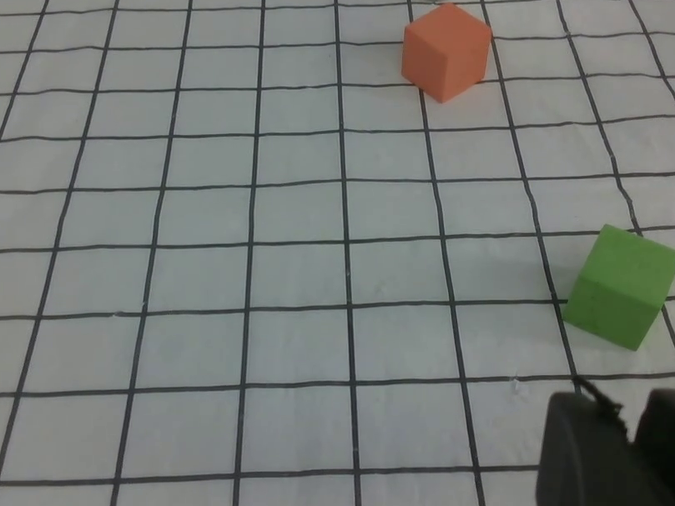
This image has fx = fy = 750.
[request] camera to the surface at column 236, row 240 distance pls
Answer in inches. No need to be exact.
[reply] About 15 inches from the camera.
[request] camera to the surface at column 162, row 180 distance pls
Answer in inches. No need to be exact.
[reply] About 16 inches from the camera.
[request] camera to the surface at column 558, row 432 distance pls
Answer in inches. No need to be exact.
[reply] About 4 inches from the camera.
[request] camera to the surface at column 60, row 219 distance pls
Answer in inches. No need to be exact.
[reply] About 15 inches from the camera.
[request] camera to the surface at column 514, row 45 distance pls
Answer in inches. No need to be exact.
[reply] About 18 inches from the camera.
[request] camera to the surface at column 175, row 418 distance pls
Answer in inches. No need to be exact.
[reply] About 12 inches from the camera.
